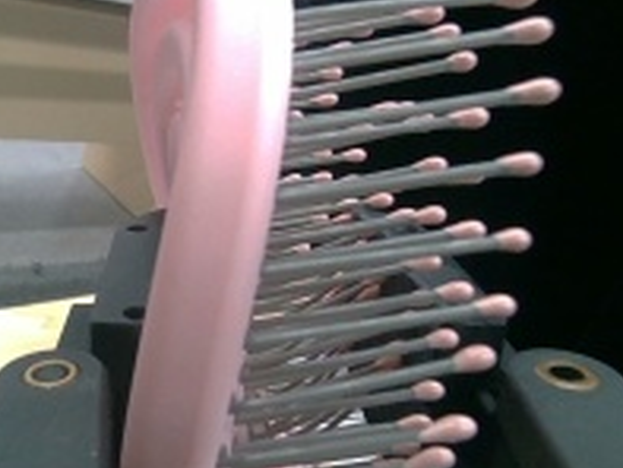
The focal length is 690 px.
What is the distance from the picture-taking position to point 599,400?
0.250 ft

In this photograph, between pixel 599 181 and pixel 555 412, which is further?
pixel 599 181

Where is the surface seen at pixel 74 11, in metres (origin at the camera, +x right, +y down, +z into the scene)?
(-0.532, -0.502, 1.492)

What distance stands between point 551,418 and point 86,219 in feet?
6.704

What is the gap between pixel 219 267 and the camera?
0.218ft

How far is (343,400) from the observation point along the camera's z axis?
87mm

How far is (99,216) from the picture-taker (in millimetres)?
2034

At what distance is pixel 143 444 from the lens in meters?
0.069

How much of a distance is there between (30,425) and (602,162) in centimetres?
122.9

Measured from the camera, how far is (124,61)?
1643mm

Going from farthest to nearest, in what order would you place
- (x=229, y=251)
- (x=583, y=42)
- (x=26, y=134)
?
(x=26, y=134) > (x=583, y=42) > (x=229, y=251)

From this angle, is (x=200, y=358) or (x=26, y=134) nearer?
(x=200, y=358)

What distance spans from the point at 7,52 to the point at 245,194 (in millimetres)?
1561

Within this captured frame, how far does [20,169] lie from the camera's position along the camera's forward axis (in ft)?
6.968

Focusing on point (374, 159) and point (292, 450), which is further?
point (374, 159)

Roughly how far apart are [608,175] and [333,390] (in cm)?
119.5

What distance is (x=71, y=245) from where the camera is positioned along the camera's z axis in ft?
6.018

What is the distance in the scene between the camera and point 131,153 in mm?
2045

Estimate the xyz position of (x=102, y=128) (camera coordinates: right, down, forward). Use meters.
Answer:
(-0.531, -0.270, 1.695)

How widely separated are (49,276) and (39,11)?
64.6 cm

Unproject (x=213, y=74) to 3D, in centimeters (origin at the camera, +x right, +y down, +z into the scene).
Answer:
(-1.0, -1.6, 6.7)

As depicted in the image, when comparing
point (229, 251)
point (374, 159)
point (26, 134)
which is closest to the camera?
point (229, 251)

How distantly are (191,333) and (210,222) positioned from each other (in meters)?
0.011
